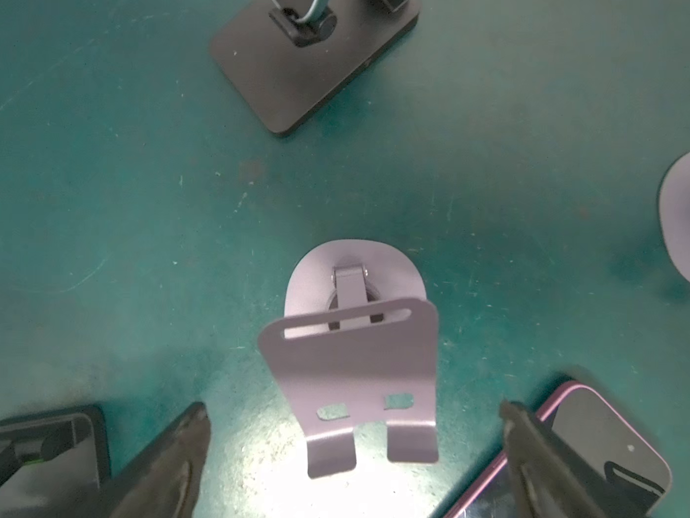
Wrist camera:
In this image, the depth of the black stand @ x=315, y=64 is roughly 0.191 m.
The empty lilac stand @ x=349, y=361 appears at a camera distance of 0.118 m.
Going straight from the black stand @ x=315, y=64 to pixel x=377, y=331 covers 0.156 m.
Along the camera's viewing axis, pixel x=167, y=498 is 0.080 m out.
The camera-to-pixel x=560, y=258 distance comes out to 0.192 m.
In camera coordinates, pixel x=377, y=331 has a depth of 0.108 m.
